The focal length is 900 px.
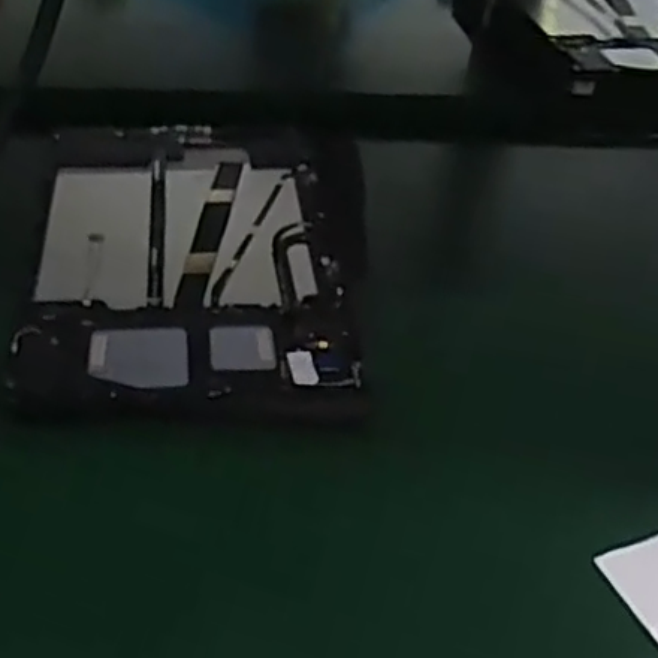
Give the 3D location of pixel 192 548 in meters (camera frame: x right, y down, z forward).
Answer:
(-0.055, 0.089, 0.352)

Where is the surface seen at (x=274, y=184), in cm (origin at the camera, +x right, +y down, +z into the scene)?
(-3.2, -7.8, 51.0)

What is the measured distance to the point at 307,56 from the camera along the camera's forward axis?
1330mm

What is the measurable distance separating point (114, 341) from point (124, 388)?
35 millimetres

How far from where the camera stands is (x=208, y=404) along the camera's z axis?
36.3 cm

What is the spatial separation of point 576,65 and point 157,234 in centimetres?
34.2

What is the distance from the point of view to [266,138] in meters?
0.552

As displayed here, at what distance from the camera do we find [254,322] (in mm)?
407

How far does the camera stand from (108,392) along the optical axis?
36.0 cm

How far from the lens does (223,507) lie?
362mm

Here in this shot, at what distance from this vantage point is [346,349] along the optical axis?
0.396m

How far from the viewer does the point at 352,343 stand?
39.9 centimetres

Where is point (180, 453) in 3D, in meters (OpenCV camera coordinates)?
(-0.060, 0.051, 0.356)

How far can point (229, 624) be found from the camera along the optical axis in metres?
0.361

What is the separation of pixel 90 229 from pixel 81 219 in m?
0.011
